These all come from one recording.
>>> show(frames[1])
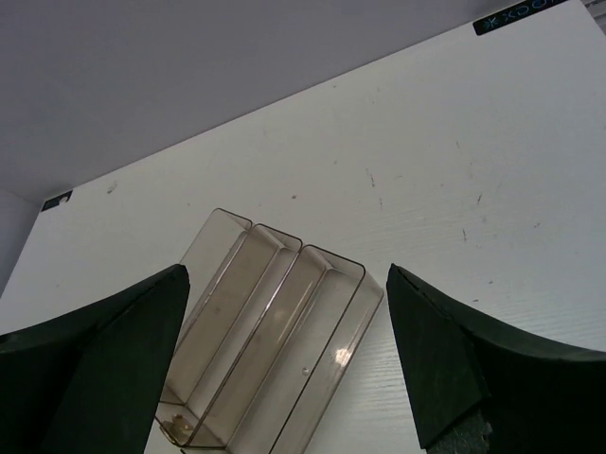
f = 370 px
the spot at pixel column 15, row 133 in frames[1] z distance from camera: 724 mm
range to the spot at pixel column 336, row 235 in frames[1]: 446 mm
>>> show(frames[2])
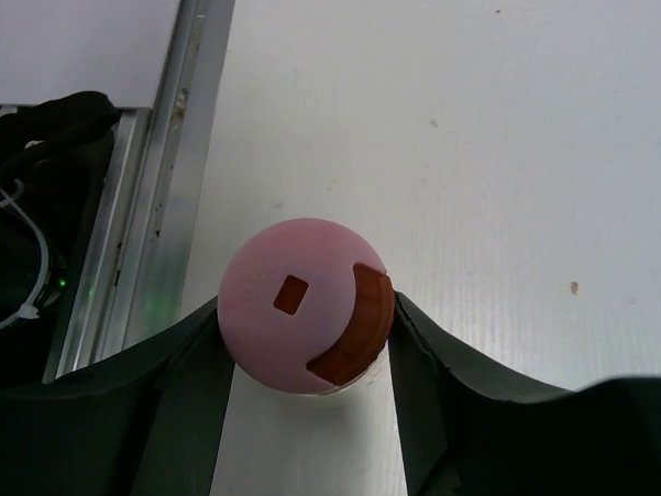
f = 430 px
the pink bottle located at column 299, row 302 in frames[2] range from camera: 111 mm
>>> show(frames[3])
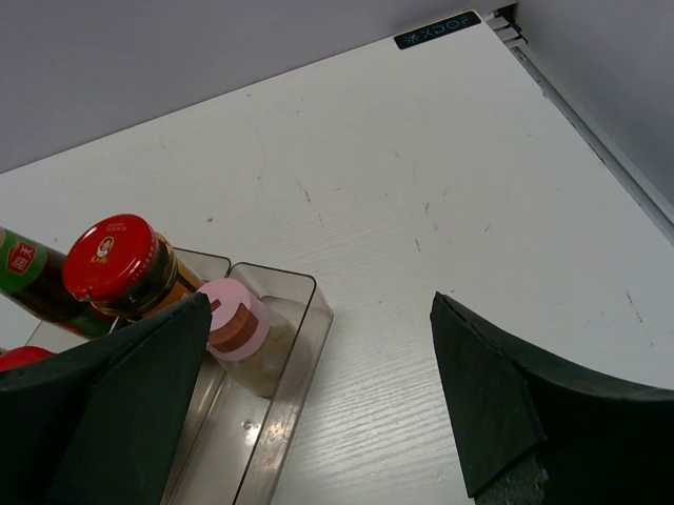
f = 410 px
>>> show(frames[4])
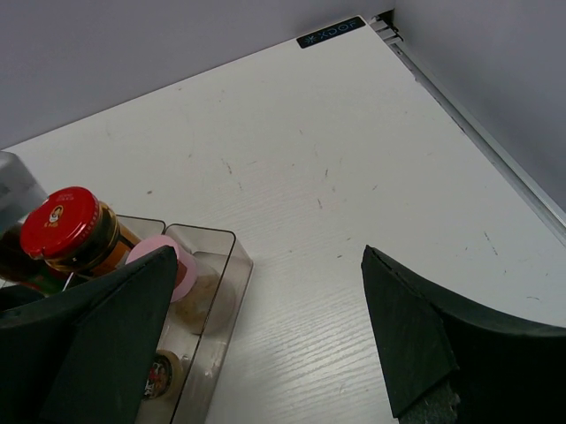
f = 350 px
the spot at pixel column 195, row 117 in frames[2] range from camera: 272 mm
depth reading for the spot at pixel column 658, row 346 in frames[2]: 212 mm
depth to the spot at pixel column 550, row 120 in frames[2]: 254 mm
